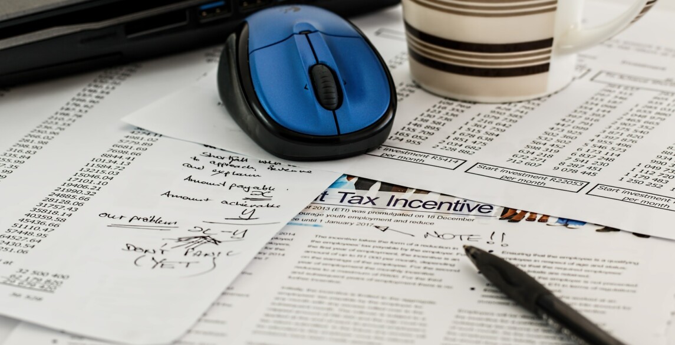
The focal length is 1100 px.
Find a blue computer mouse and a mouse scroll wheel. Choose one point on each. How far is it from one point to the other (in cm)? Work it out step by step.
Blue computer mouse: at (306, 84), depth: about 39.6 cm
Mouse scroll wheel: at (325, 86), depth: about 39.5 cm
Gap in the image plane: about 0.7 cm
Depth gap = 39.6 - 39.5 = 0.1 cm
Distance = sqrt(gap in the image plane^2 + depth gap^2) = sqrt(0.7^2 + 0.1^2) = 0.7 cm
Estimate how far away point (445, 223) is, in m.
0.37
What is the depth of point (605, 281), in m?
0.34
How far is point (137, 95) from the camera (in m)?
0.46
